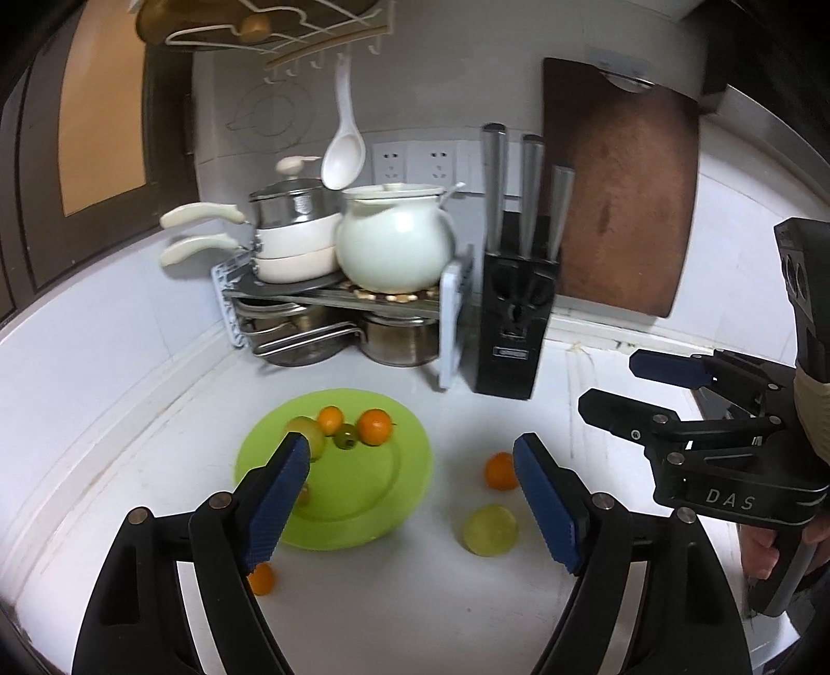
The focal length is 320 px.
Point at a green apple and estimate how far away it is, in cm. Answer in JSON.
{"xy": [304, 425], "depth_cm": 32.0}
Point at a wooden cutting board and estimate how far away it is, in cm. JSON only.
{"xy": [629, 146], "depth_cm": 30.8}
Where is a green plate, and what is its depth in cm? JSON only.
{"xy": [364, 490], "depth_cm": 30.1}
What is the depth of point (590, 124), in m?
0.32
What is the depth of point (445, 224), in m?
0.35
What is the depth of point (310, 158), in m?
0.40
